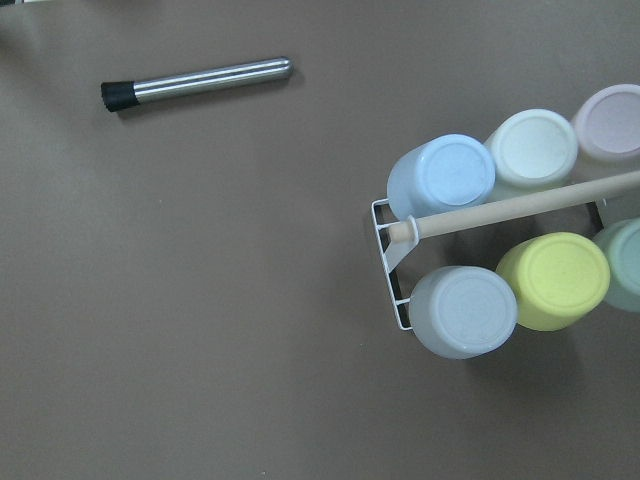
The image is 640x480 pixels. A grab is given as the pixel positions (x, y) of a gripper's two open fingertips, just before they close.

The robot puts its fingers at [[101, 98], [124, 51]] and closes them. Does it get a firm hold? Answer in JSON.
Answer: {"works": false, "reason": "slips"}

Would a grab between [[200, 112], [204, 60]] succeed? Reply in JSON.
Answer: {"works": true}

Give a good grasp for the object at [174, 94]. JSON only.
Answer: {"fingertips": [[198, 69], [204, 102]]}

